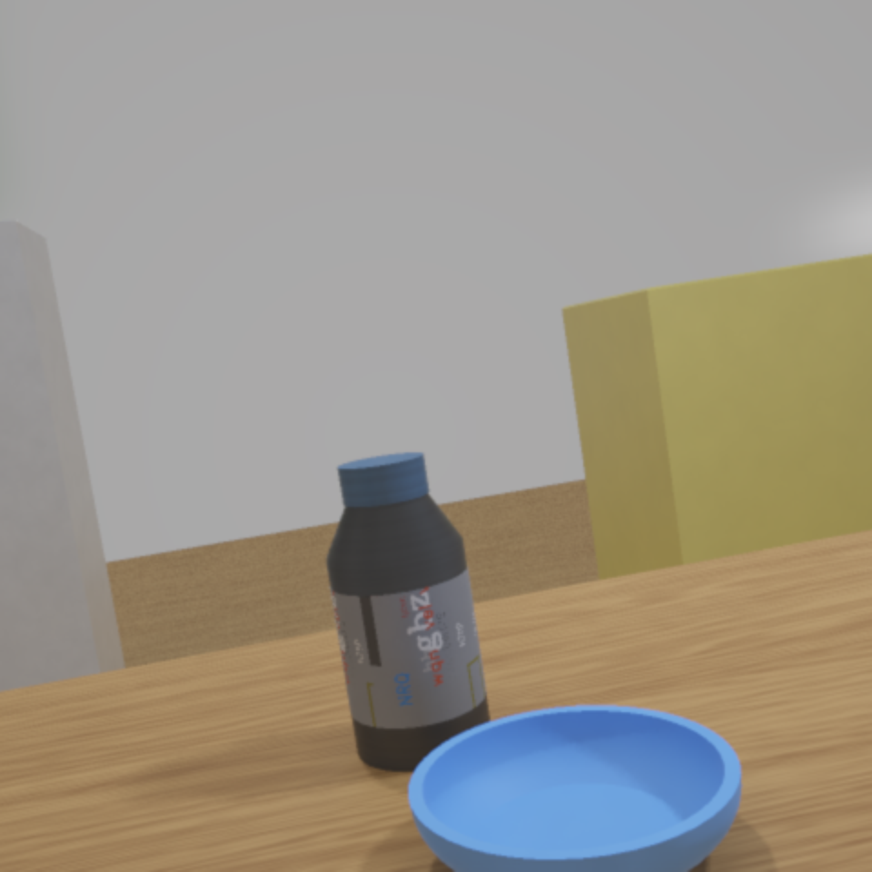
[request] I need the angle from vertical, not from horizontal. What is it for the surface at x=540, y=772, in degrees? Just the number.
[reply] 52
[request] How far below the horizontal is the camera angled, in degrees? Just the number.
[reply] 5
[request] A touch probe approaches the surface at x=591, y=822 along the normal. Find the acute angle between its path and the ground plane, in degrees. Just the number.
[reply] 90
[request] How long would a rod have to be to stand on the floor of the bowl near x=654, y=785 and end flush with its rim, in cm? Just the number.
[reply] 1.7
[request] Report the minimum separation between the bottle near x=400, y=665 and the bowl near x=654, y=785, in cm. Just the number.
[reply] 2.8
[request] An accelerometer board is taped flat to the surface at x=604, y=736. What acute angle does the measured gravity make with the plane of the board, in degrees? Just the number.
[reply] 24
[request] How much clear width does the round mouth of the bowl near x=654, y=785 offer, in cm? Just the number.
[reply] 7.7
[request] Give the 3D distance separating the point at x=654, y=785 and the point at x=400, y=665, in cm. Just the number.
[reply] 8.6
